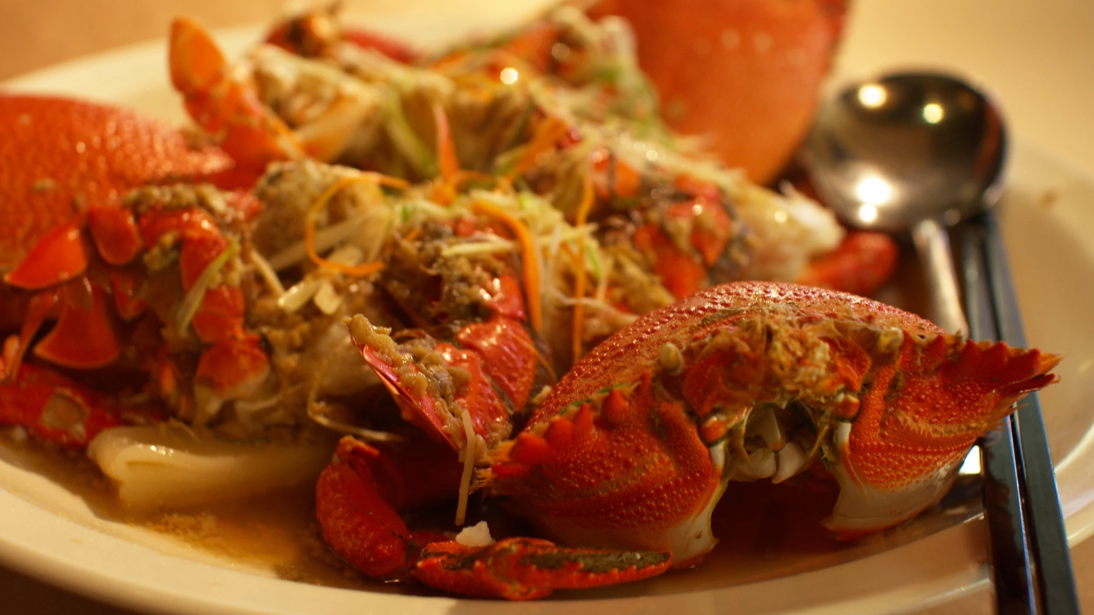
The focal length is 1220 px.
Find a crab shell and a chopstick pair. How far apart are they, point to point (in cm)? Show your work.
Crab shell: pixel (707, 391), depth ≈ 22.6 cm
Chopstick pair: pixel (1023, 514), depth ≈ 24.1 cm
Gap in the image plane ≈ 6.9 cm
Depth gap = 24.1 − 22.6 = 1.5 cm
Straight-line distance = √(gap in the image plane² + depth gap²) = √(6.9² + 1.5²) = 7.1 cm
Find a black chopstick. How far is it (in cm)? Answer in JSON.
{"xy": [1042, 508], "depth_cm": 24.1}
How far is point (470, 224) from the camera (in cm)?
29.5
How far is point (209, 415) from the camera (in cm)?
29.1
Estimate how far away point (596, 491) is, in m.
0.233
